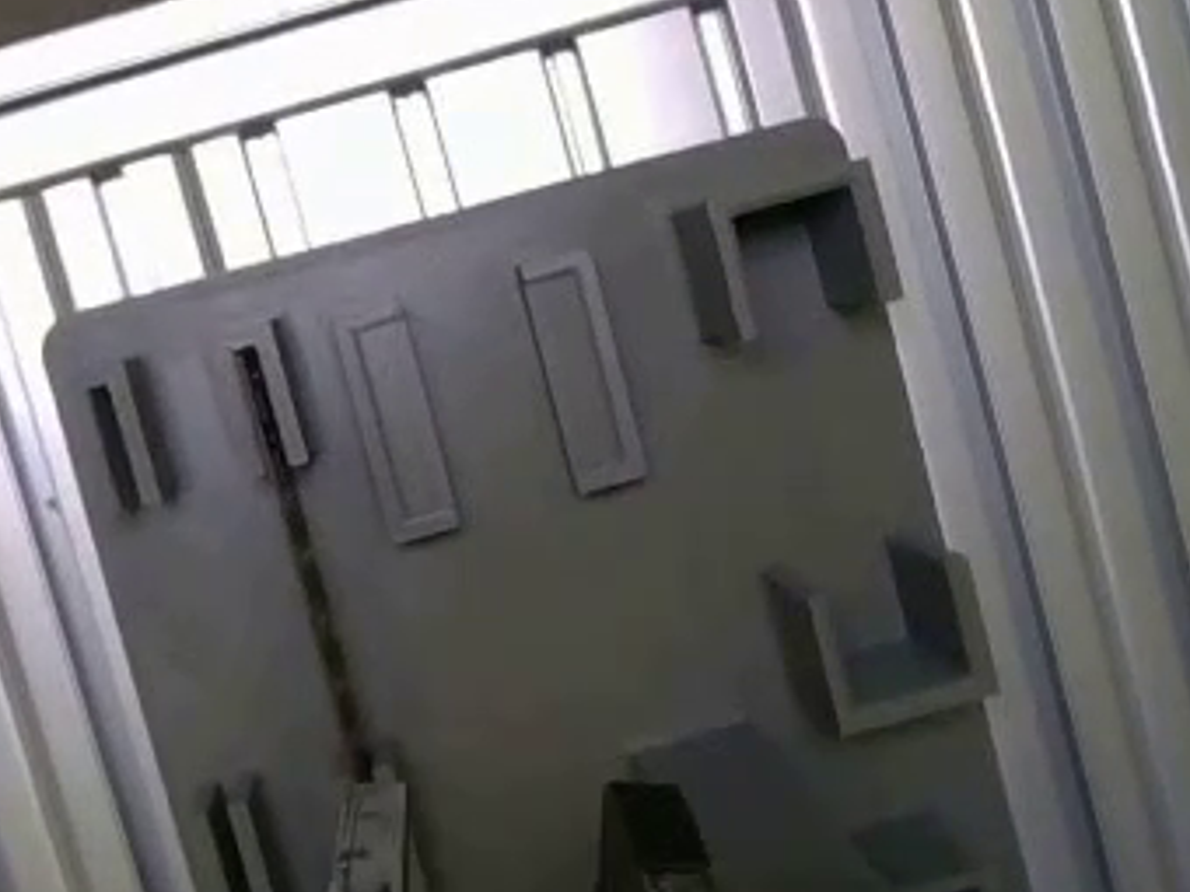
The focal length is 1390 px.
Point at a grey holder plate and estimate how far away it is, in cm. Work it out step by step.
Location: (596, 425)
Endpoints: (153, 728), (933, 518)
Size in pixels = √((933 - 153)² + (728 - 518)²) = 808 px
Actual size ≈ 20.4 cm
Depth = focal length × actual size / size in pixels = 1390 × 20.4 / 808 = 35.1 cm
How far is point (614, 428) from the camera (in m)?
0.340
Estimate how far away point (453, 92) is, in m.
0.349
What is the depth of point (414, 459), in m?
0.339
